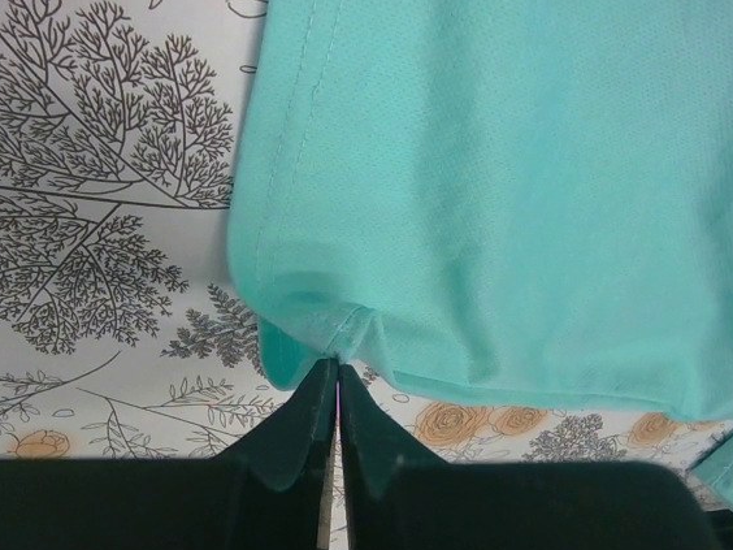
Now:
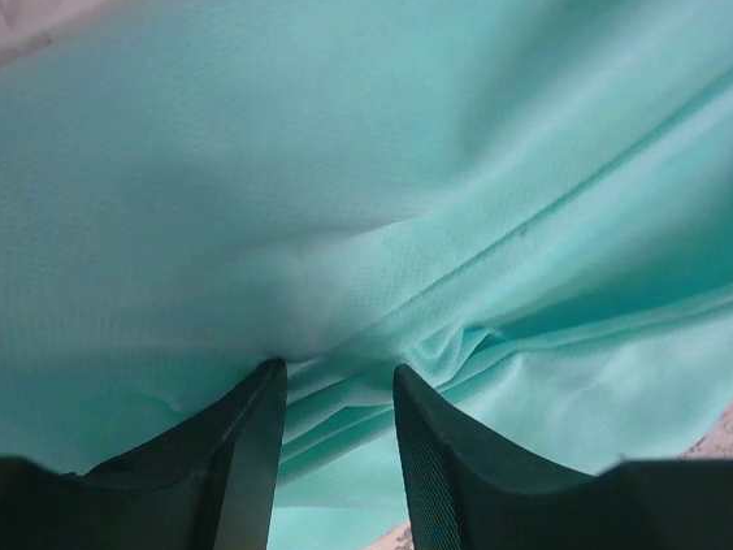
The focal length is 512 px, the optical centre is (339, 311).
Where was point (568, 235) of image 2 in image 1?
out of view
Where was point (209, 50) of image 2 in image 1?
out of view
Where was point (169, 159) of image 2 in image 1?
out of view
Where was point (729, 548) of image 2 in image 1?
on the gripper
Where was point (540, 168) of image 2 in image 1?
out of view
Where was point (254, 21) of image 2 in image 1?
out of view
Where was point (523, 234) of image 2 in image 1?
out of view
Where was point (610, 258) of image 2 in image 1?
out of view
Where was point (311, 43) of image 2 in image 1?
out of view
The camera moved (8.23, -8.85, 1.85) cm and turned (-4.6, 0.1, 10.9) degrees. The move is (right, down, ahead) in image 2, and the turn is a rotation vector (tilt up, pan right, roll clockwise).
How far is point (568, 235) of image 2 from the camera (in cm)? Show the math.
Same point in image 1: out of view, so can't triangulate
Depth ≈ 15.7 cm
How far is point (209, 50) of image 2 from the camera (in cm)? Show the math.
Same point in image 1: out of view, so can't triangulate
Depth ≈ 9.1 cm
